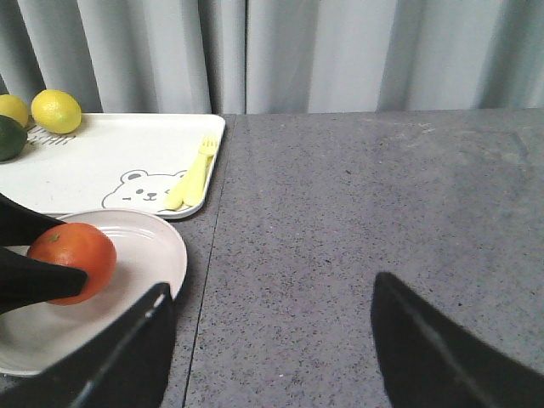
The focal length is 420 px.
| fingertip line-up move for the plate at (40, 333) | Left 8.0 in, then down 6.8 in |
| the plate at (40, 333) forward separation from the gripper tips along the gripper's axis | 8.0 in |
